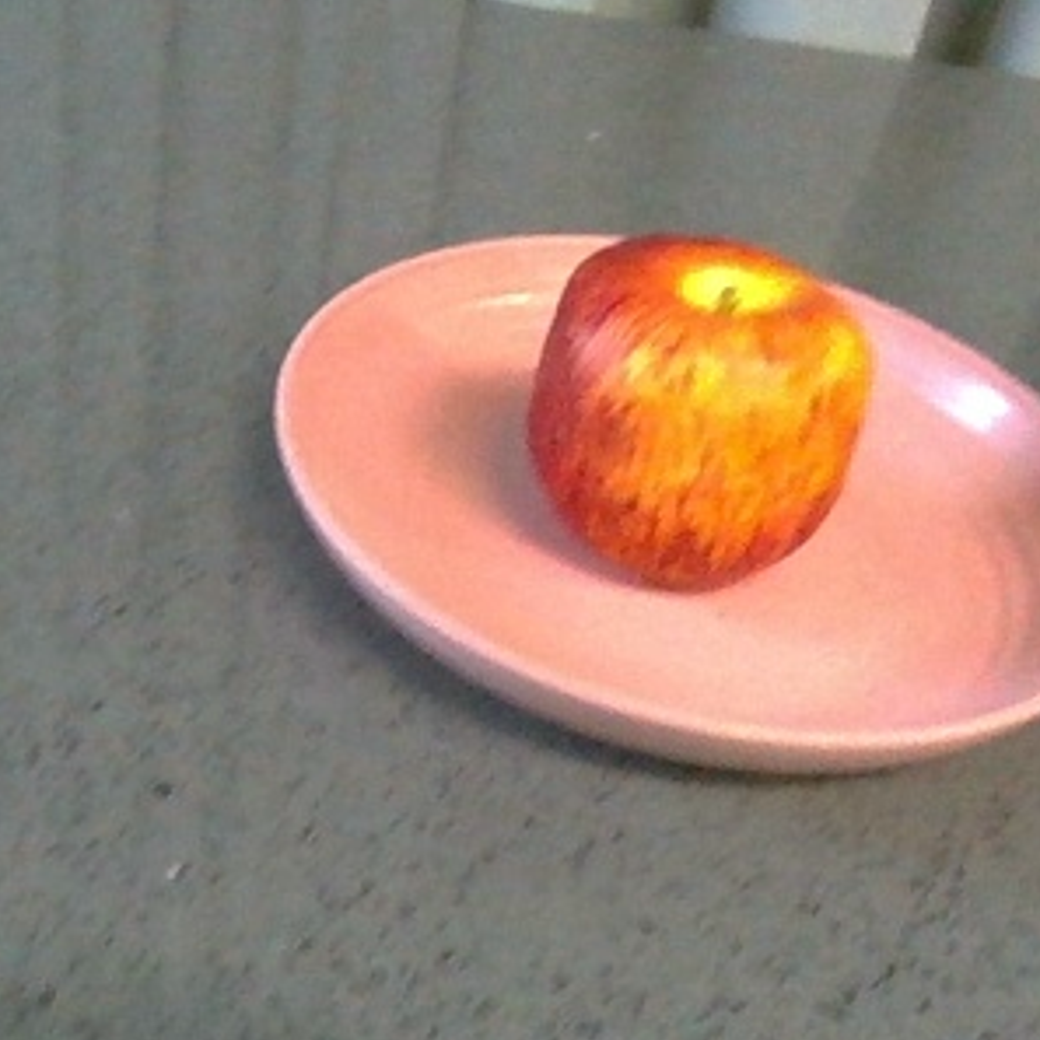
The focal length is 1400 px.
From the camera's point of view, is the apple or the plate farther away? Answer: The plate.
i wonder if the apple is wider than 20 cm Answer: No.
